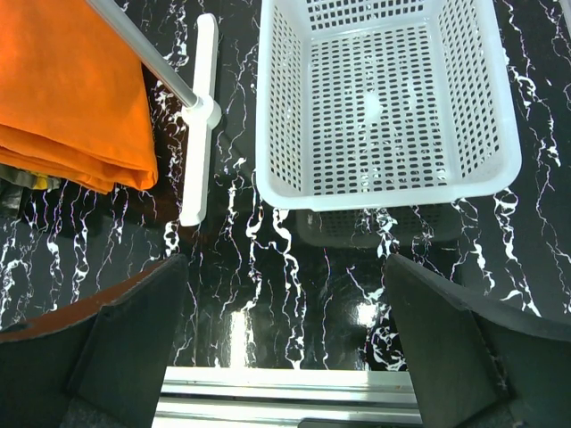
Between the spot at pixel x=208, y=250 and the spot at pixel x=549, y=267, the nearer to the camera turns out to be the spot at pixel x=549, y=267.
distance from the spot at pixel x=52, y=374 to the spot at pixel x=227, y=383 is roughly 41.7 centimeters
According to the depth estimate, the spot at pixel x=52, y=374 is 6.6 centimeters from the camera.
